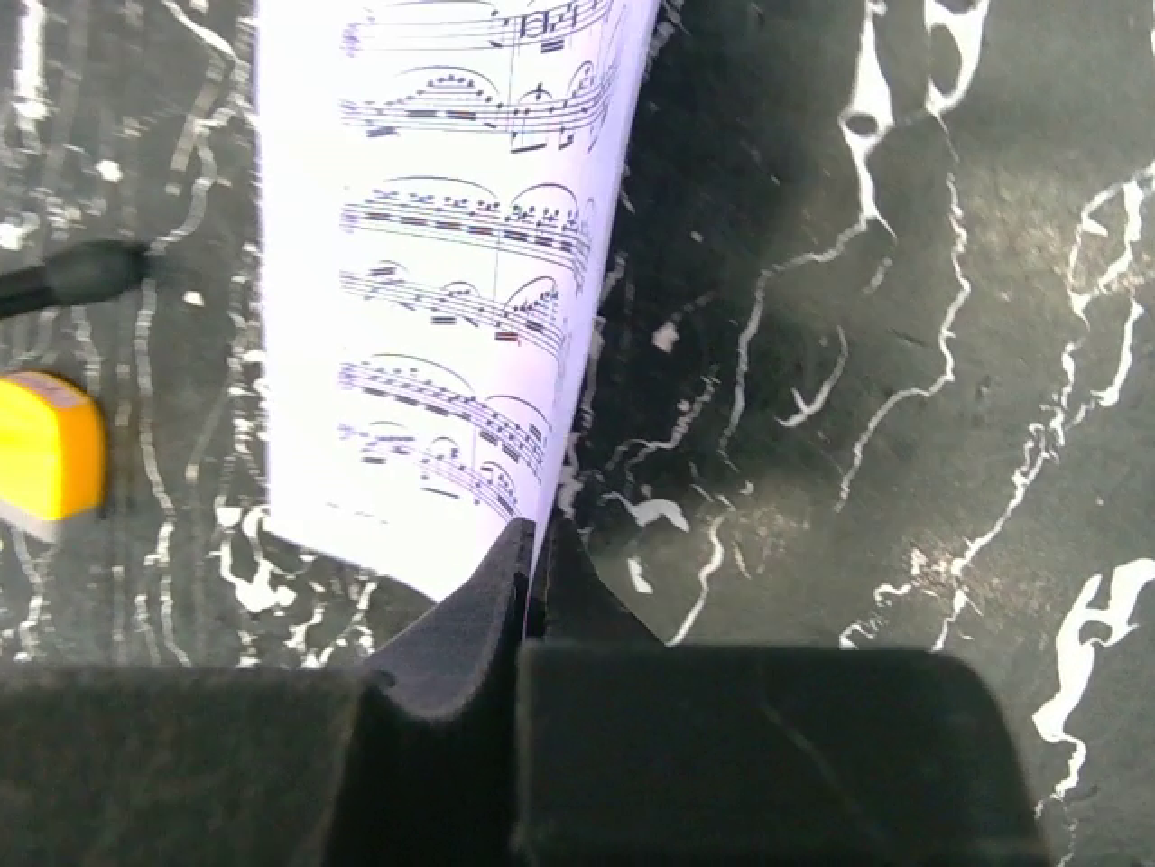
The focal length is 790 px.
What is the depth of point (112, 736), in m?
0.032
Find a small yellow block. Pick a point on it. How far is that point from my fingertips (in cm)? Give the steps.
Where the fingertips would meet: pixel (537, 534), depth ≈ 14.9 cm
Small yellow block: pixel (33, 419), depth ≈ 26.1 cm
Forward = object depth - fingertip depth = 26.1 - 14.9 = 11.2 cm
Right of the fingertips ≈ -17.6 cm
Down from the fingertips ≈ -2.5 cm
Total distance = sqrt(forward^2 + right^2 + down^2) = sqrt(11.2^2 + (-17.6)^2 + (-2.5)^2) = 21.0 cm
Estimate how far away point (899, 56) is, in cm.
16.7
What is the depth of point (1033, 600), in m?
0.187
